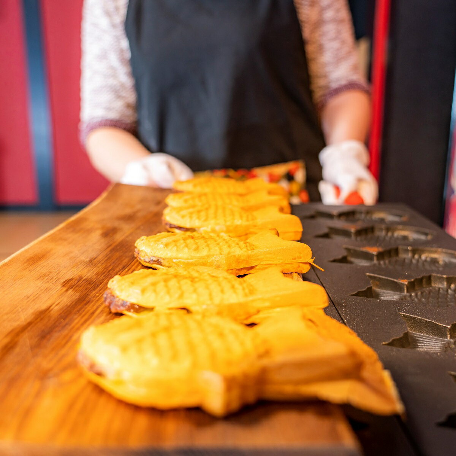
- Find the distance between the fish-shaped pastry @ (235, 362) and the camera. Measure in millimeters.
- 334mm.
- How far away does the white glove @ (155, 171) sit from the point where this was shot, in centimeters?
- 91.3cm.
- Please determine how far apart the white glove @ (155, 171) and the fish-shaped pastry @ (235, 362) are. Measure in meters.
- 0.606m.
